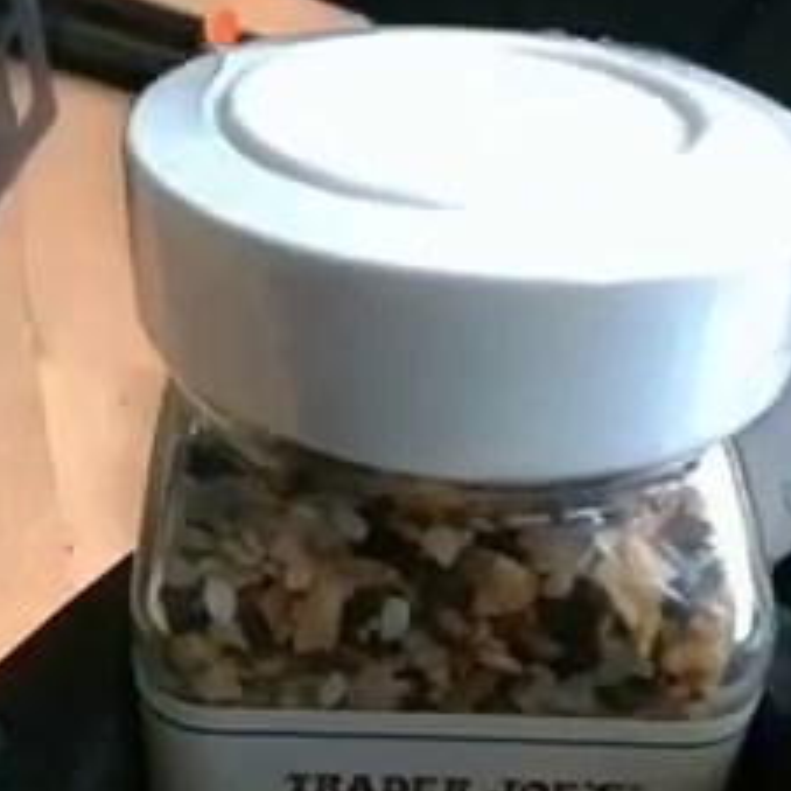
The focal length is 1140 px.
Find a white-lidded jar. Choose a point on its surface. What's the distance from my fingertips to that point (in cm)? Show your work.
Where the fingertips would meet: at (415, 591), depth ≈ 10.9 cm
White-lidded jar: at (481, 229), depth ≈ 6.2 cm
Ahead = object depth − fingertip depth = 6.2 − 10.9 = -4.7 cm
Right of the fingertips ≈ -0.1 cm
Down from the fingertips ≈ -2.8 cm
Distance = √(ahead² + right² + down²) = √((-4.7)² + (-0.1)² + (-2.8)²) = 5.5 cm
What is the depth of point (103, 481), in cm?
45.3
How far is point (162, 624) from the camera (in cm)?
7.3
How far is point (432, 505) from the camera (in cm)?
7.0
